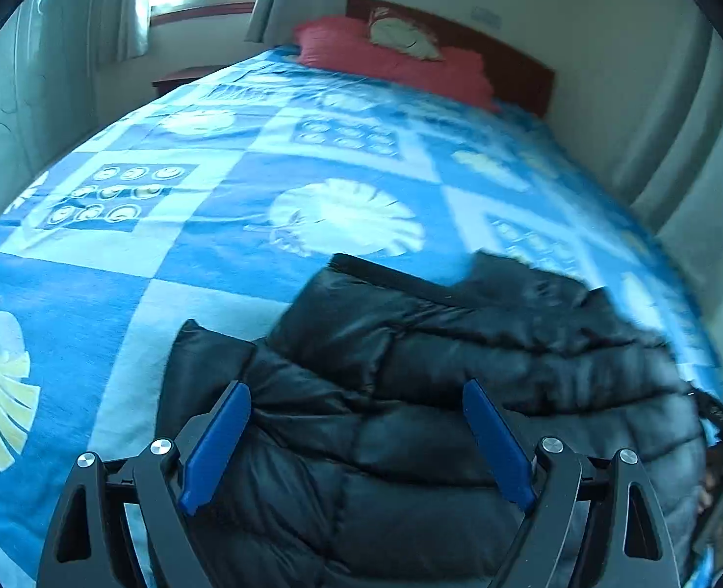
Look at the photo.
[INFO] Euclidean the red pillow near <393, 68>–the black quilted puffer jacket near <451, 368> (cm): 109.8
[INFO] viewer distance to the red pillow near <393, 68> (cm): 84.6
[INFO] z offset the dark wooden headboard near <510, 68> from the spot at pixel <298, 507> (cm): 96.0
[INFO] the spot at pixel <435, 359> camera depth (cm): 13.1
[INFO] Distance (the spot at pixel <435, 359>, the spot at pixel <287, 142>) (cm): 33.3
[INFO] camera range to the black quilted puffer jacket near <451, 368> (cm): 12.9
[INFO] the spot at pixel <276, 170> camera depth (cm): 28.7
